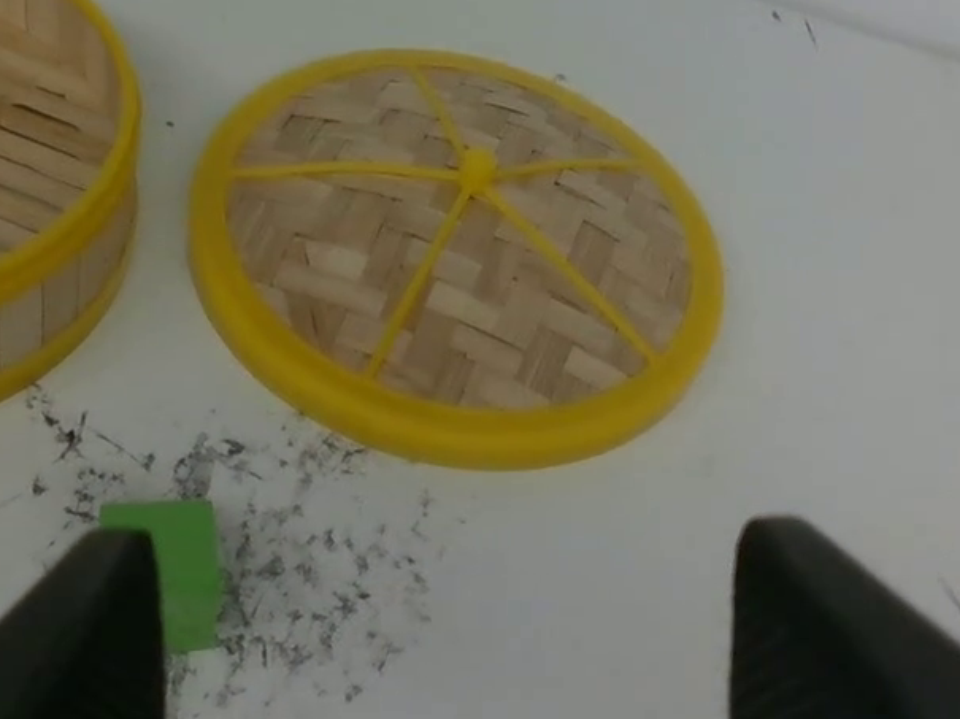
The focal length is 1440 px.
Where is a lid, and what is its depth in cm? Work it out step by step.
Location: (457, 261)
Edge pixels: (196, 175), (708, 346)
Size in pixels = √((708 - 196)² + (346 - 175)²) = 540 px
True size ≈ 21.2 cm
Distance from the camera = focal length · true size / size in pixels = 1440 · 21.2 / 540 = 56.5 cm
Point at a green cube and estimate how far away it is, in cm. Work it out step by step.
Location: (183, 522)
Edge pixels: (155, 502), (173, 650)
Size in pixels = √((173 - 155)² + (650 - 502)²) = 149 px
True size ≈ 4.6 cm
Distance from the camera = focal length · true size / size in pixels = 1440 · 4.6 / 149 = 44.5 cm
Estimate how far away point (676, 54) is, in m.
0.72
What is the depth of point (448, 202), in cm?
56.6
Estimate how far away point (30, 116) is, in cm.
56.7
